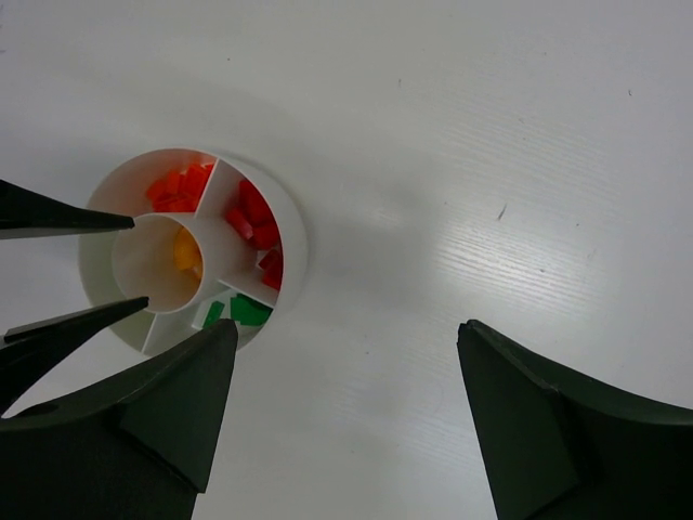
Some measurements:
What is the distance between the camera and the spot at pixel (92,352) in cm?
40.3 cm
Am I right that the spot at pixel (466,440) is closer to the camera than the spot at pixel (580,24), or not?
no
Camera-to-spot at pixel (611,62) range in cm?
32.0 cm
dist the spot at pixel (611,62) to the spot at pixel (466,440) in cm?
32.6 cm
Can you measure the spot at pixel (92,352) to the spot at pixel (580,24) in cm?
50.6 cm
What distance is there between the spot at pixel (527,166) and the spot at pixel (394,43) in cm?
14.4 cm
Is the spot at pixel (353,494) out past 56 cm from the camera?
no
How far into the scene is the spot at pixel (394,43), counting from the camera in cm?
33.8 cm
